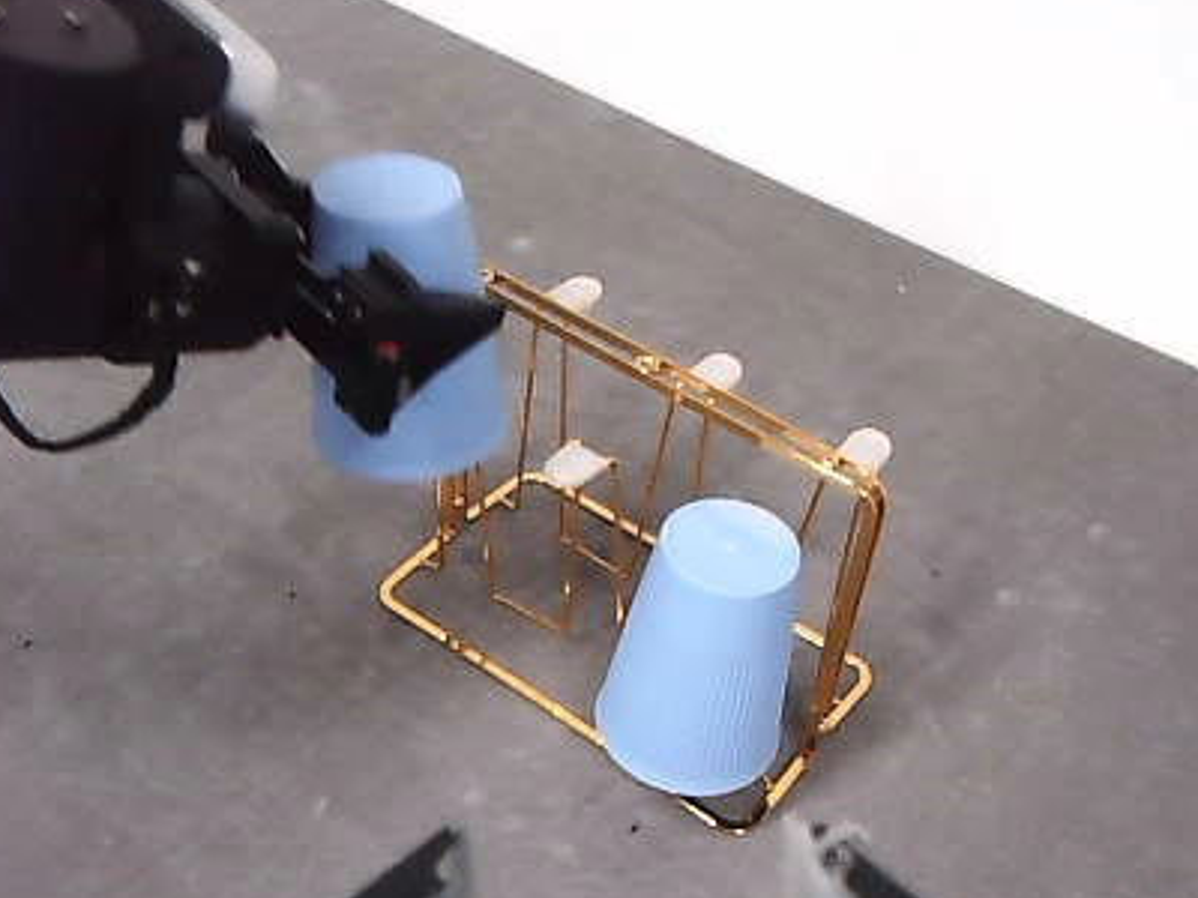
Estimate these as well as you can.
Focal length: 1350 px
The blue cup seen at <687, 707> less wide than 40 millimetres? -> no
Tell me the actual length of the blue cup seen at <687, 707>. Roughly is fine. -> 122 millimetres
